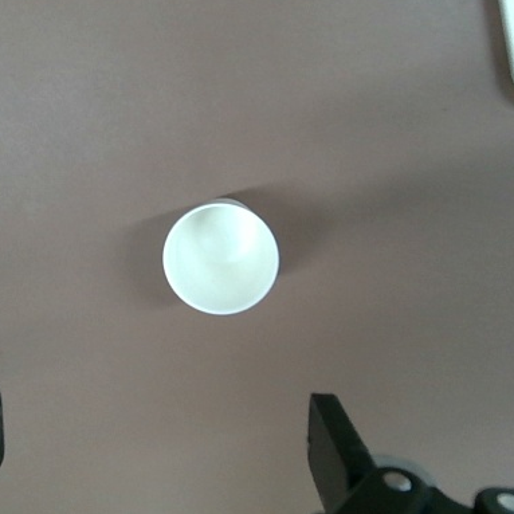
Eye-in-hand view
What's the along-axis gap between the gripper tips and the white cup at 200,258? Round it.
approx. 25 cm
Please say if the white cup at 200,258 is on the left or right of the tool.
right
